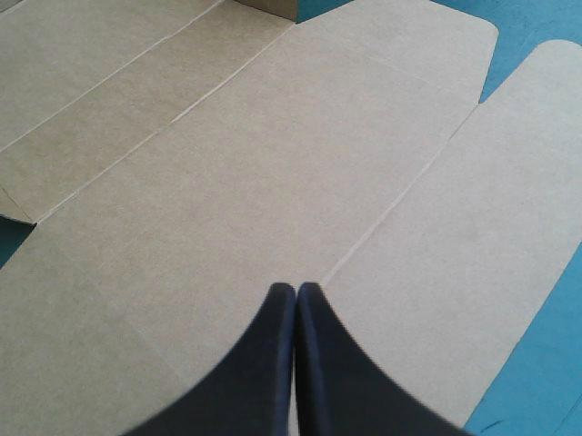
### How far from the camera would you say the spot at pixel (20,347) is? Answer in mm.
267 millimeters.

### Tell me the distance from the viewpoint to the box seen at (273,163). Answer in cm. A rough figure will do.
33 centimeters.

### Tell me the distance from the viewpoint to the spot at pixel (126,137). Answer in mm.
360 millimeters.

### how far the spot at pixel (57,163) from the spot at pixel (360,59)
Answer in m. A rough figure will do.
0.26 meters.

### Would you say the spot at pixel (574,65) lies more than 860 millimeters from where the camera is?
Nope.

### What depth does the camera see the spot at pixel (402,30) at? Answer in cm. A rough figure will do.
40 centimeters.

